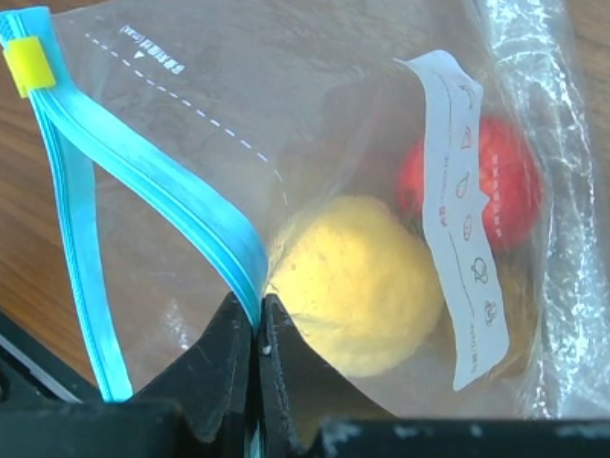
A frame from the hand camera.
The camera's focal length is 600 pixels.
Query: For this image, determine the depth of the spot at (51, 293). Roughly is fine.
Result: Somewhere near 44 centimeters.
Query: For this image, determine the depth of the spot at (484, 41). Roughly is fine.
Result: Somewhere near 30 centimeters.
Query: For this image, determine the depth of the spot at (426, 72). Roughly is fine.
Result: Somewhere near 31 centimeters.
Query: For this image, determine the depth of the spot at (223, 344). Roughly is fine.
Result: Somewhere near 10 centimeters.
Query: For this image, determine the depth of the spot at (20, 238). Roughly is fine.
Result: Somewhere near 45 centimeters.
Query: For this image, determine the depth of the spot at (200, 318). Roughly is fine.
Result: Somewhere near 39 centimeters.
